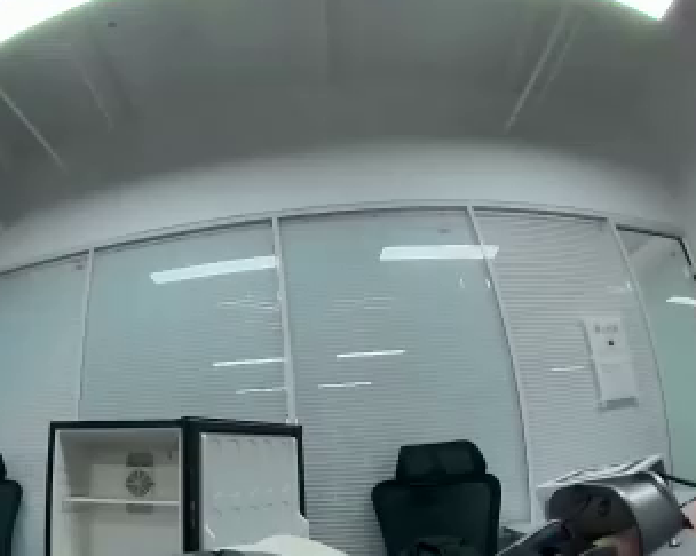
depth at the spot at (35, 529): 0.87 m.
larger camera distance the spot at (117, 504) or the spot at (330, 353): The spot at (330, 353).
the spot at (191, 547) distance from viewpoint: 0.54 m.
which farther the spot at (438, 339) vs the spot at (493, 467): The spot at (438, 339).
camera depth of the spot at (271, 351): 1.53 m.
